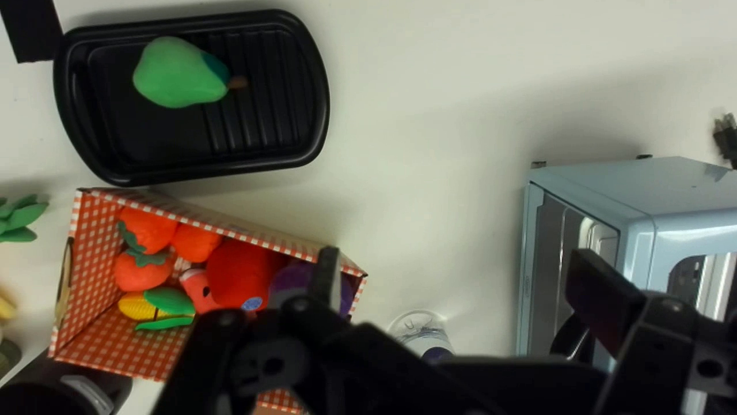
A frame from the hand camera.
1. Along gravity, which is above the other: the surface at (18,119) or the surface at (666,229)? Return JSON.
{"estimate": "surface at (666,229)"}
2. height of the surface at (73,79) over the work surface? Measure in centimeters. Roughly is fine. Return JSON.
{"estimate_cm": 3}
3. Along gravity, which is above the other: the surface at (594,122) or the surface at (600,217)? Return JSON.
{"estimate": "surface at (600,217)"}
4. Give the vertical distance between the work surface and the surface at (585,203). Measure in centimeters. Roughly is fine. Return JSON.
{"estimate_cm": 14}
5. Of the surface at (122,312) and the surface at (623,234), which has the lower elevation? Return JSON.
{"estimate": "surface at (122,312)"}
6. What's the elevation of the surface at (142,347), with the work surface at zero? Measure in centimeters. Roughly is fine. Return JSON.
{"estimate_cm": 7}
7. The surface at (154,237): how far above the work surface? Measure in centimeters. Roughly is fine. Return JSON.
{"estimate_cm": 5}
